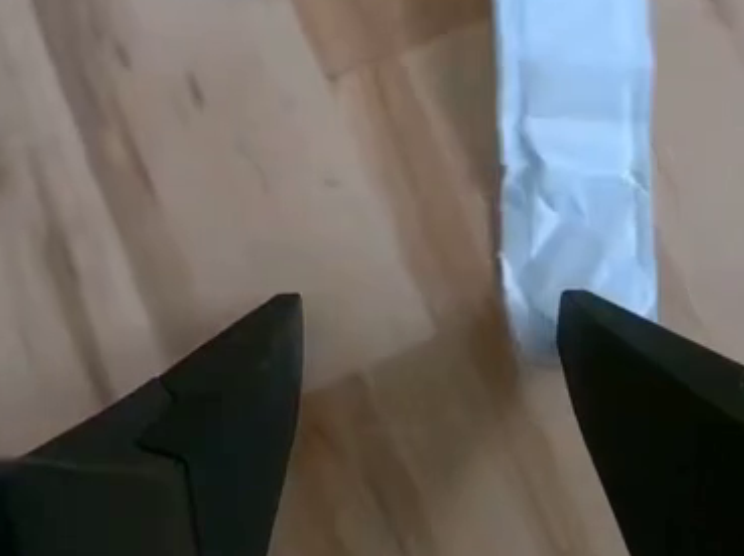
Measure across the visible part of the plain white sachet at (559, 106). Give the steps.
Real size ≈ 2.9 cm
Opposite edges: (499, 108), (650, 104)
Size in pixels = √((650 − 499)² + (108 − 104)²) = 151 px
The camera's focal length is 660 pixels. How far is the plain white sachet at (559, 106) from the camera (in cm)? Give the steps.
Distance from the camera = focal length × real size / size in pixels = 660 × 2.9 / 151 = 12.7 cm
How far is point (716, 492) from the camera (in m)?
0.066
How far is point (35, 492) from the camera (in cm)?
3.6
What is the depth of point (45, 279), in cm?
11.0
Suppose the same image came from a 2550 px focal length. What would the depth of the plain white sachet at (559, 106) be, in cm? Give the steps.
Distance from the camera = focal length × real size / size in pixels = 2550 × 2.9 / 151 = 49.0 cm
